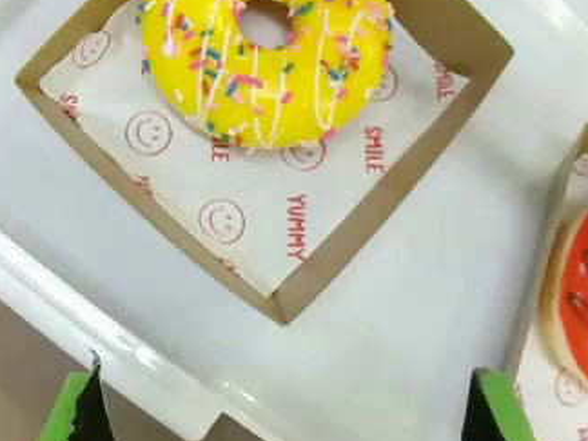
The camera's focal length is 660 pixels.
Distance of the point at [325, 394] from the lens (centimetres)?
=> 24.3 centimetres
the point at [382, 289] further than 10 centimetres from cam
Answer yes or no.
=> Yes
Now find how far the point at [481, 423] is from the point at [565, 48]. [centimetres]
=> 22.2 centimetres
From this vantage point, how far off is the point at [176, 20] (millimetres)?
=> 218 millimetres
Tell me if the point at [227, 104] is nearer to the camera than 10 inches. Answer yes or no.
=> Yes
